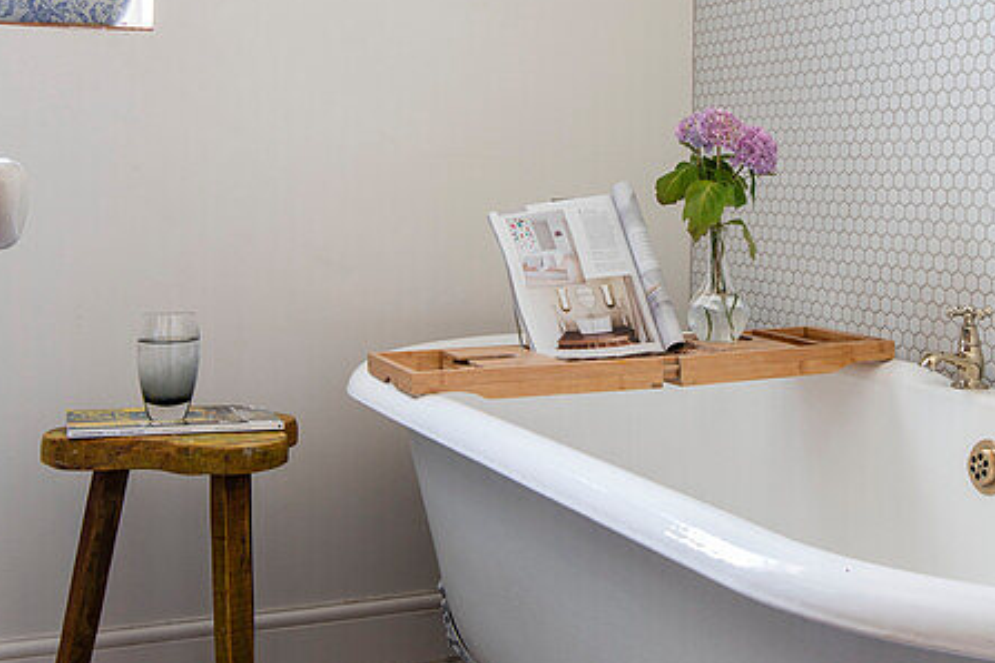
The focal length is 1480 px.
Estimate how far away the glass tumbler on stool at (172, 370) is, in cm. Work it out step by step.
Edges: (168, 313), (168, 426)
Actual span across the line of sight ≈ 16.7 cm
Span in the image = 426 - 313 = 113 px
Distance = focal length × actual span / span in the image = 1480 × 16.7 / 113 = 218.7 cm
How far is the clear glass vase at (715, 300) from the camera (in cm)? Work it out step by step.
Edges: (717, 226), (717, 345)
Actual span across the line of sight ≈ 19.2 cm
Span in the image = 345 - 226 = 119 px
Distance = focal length × actual span / span in the image = 1480 × 19.2 / 119 = 238.8 cm
